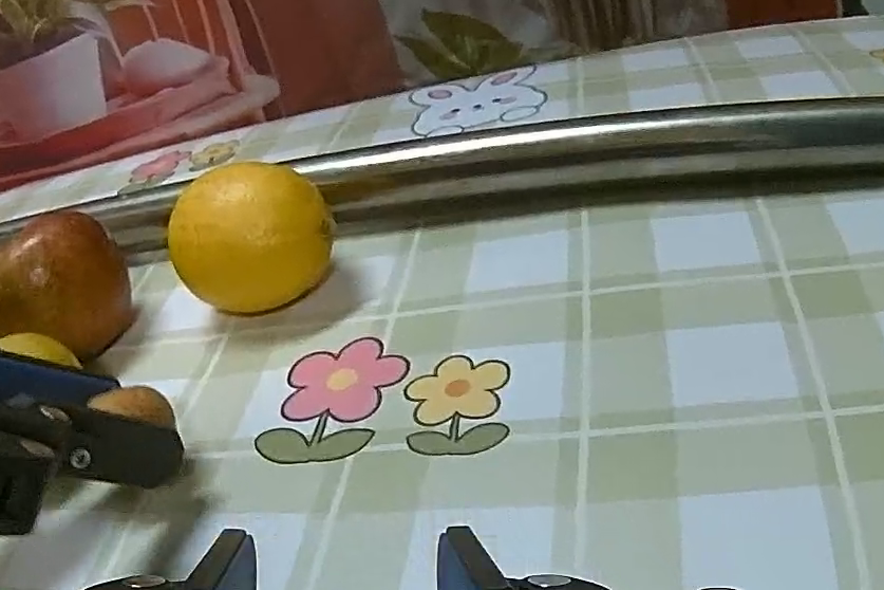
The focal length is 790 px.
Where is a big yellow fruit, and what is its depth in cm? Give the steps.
Pixel: (248, 229)
Endpoints: (167, 237), (333, 237)
Size in the image = 333 - 167 = 166 px
Physical size ≈ 6.0 cm
Depth = focal length · physical size / size in the image = 790 · 6.0 / 166 = 28.6 cm
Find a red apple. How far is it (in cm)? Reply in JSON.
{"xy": [60, 277], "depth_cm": 28.3}
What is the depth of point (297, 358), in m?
0.268
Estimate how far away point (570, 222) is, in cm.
27.6
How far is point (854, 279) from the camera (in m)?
0.205
